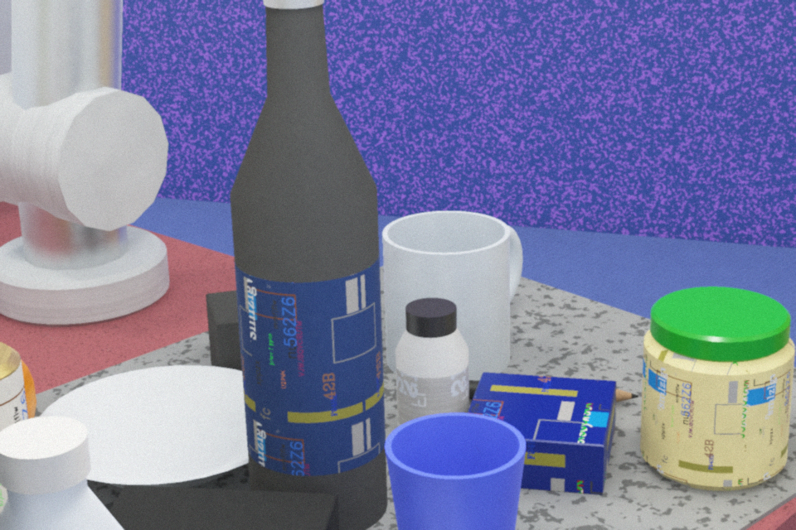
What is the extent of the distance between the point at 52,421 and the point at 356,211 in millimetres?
285

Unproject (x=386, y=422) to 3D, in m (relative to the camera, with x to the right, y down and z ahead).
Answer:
(-0.007, 0.098, 0.955)

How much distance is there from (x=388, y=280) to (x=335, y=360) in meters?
0.217

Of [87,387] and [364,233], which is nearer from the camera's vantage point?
[364,233]

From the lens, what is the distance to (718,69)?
3.109 meters

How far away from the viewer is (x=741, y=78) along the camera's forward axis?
3.101 m

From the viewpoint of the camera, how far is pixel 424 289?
3.220 ft

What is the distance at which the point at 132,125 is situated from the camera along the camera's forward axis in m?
1.106

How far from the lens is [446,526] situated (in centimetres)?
71.7

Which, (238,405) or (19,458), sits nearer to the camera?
(19,458)

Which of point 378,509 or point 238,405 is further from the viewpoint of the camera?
point 238,405

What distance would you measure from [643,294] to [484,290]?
6.689ft

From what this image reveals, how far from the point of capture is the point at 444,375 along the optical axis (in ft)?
2.932

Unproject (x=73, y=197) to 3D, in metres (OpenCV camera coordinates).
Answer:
(-0.227, -0.047, 1.078)

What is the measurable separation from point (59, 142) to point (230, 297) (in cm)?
16.9

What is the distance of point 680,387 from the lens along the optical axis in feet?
2.779

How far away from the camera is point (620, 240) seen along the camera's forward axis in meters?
3.262

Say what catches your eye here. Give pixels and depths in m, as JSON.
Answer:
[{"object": "box", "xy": [555, 426], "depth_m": 0.875}, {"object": "bottle", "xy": [431, 362], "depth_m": 0.890}]
